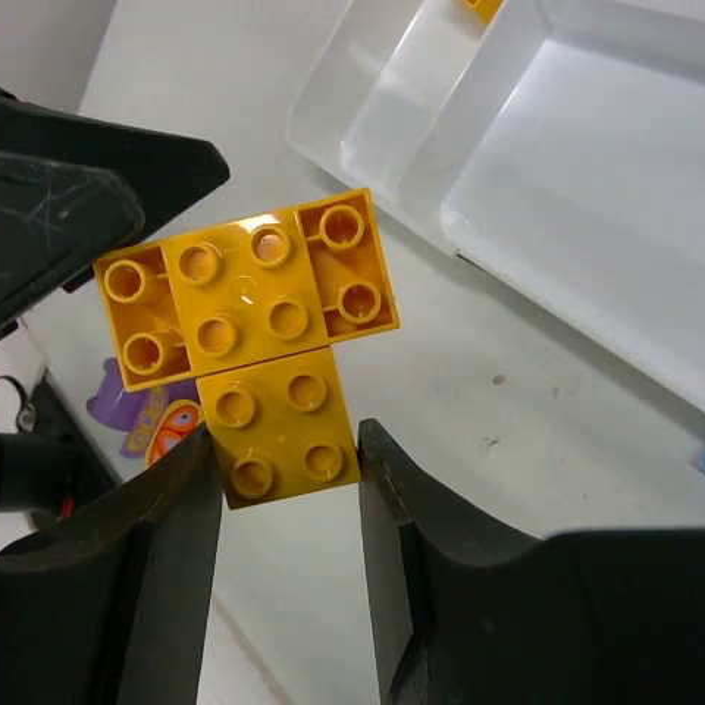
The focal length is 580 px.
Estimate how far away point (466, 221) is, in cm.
26.7
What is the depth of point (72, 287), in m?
0.208
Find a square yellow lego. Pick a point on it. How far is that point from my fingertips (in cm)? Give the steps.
Where the fingertips would meet: pixel (292, 432), depth ≈ 14.9 cm
Square yellow lego: pixel (275, 414), depth ≈ 12.8 cm
Forward = object depth − fingertip depth = 12.8 − 14.9 = -2.1 cm
Right of the fingertips ≈ -0.3 cm
Down from the fingertips ≈ -0.6 cm
Straight-line distance = √(forward² + right² + down²) = √((-2.1)² + (-0.3)² + (-0.6)²) = 2.2 cm
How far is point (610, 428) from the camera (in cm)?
21.8
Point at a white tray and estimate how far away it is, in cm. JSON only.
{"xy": [592, 154], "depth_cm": 23.2}
